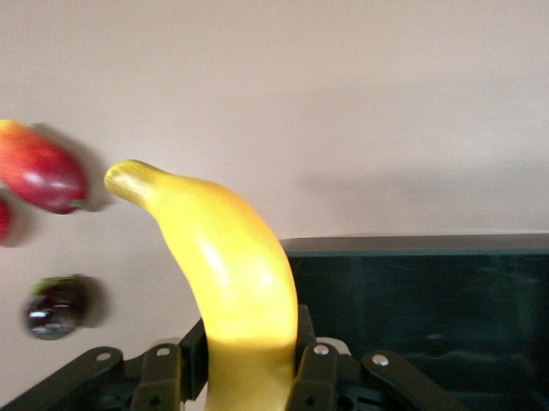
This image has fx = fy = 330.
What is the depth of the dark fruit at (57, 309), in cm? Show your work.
Actual span: about 6.4 cm
Edge pixels: (53, 278), (62, 337)
Span in the image = sqrt((62 - 53)^2 + (337 - 278)^2) = 60 px
Distance = focal length * actual span / span in the image = 330 * 6.4 / 60 = 35.2 cm
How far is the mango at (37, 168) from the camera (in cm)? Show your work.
Actual span: about 6.3 cm
Edge pixels: (20, 197), (53, 142)
Span in the image = sqrt((53 - 20)^2 + (197 - 142)^2) = 64 px
Distance = focal length * actual span / span in the image = 330 * 6.3 / 64 = 32.5 cm
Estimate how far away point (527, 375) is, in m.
0.328
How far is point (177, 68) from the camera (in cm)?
34.3
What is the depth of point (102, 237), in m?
0.372
